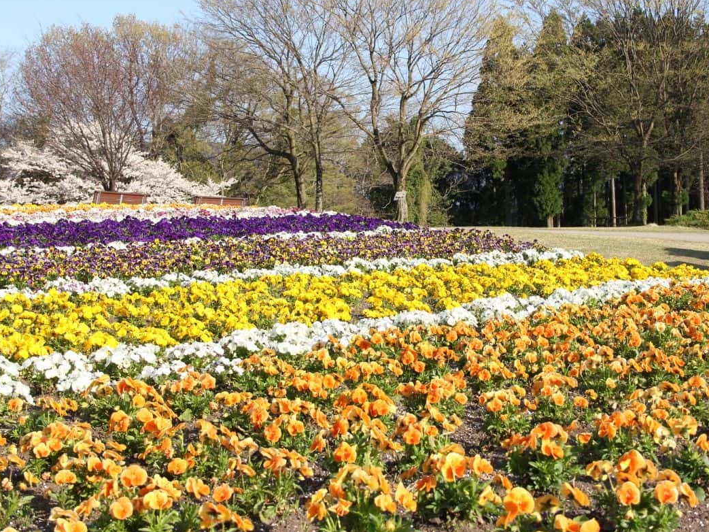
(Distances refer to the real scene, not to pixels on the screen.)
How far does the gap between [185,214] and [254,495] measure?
14.3 m

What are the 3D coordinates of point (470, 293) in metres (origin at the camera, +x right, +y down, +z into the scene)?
(1.31, 0.31, 7.84)

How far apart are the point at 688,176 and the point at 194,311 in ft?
113

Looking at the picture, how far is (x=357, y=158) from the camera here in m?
30.3

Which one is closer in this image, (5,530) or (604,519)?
(5,530)

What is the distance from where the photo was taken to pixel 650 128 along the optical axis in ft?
95.3

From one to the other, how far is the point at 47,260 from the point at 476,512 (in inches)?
319

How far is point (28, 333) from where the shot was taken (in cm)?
562

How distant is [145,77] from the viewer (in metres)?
27.5

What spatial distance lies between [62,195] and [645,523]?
30.6 meters

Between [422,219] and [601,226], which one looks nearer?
[422,219]

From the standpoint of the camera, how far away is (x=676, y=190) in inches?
1312

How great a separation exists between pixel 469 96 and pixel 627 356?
18802mm

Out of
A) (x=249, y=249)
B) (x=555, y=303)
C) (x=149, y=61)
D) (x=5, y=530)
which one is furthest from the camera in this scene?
(x=149, y=61)

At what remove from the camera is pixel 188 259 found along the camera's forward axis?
401 inches

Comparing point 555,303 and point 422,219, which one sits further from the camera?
point 422,219

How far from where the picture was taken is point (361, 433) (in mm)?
3475

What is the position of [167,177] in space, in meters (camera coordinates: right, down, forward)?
(-8.21, -3.87, 31.06)

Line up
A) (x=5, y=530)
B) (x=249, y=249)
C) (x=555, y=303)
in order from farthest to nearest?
(x=249, y=249) → (x=555, y=303) → (x=5, y=530)

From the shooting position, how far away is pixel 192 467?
3311mm

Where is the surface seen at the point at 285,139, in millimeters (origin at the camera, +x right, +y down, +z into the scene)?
(-3055, -5567, 31031)

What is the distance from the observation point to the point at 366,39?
2232cm

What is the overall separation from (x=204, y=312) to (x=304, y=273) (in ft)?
9.18
